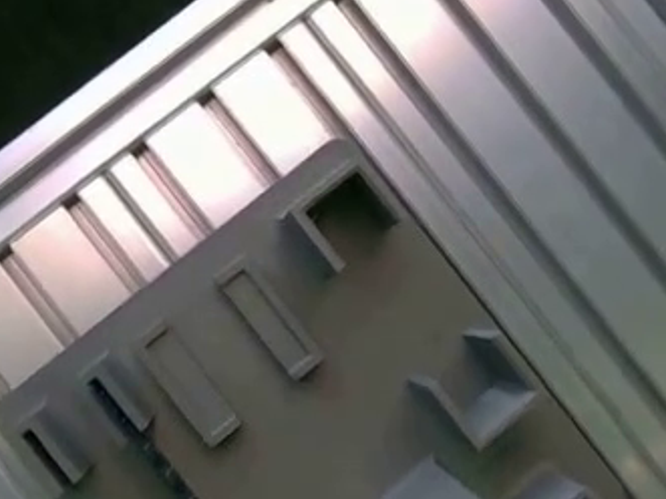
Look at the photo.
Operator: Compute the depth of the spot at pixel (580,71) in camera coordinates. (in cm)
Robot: 39.6
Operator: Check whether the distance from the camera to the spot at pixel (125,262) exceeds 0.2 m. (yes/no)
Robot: Yes
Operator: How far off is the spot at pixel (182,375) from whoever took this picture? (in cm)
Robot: 34.8
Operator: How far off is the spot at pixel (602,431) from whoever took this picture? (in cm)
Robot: 38.9
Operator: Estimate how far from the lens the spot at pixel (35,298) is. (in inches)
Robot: 14.1
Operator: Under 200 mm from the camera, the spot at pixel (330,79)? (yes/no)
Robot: No
